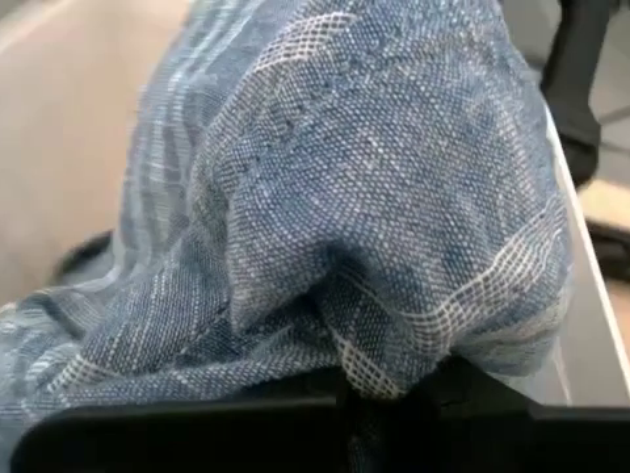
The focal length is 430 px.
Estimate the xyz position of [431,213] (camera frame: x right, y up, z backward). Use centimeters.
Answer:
(1.8, 0.4, -6.7)

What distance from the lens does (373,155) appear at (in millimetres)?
67

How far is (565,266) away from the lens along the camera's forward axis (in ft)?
0.260

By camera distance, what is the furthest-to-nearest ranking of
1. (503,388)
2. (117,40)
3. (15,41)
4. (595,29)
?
(595,29), (117,40), (15,41), (503,388)

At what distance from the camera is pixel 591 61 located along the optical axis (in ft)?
1.378

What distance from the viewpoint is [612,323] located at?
16.3 cm

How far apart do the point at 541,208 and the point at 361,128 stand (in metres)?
0.035

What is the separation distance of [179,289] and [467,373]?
54 millimetres

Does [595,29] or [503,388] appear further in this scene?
[595,29]

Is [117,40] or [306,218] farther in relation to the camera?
[117,40]

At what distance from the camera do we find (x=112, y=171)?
31.1 cm

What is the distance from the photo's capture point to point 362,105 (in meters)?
0.068

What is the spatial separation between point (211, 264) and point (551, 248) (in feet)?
0.206

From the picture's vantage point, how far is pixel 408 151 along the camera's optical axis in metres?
0.068

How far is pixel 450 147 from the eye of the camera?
6.9 cm

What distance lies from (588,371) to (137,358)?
0.170 metres

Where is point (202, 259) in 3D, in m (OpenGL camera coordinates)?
(-0.022, -0.005, -0.084)
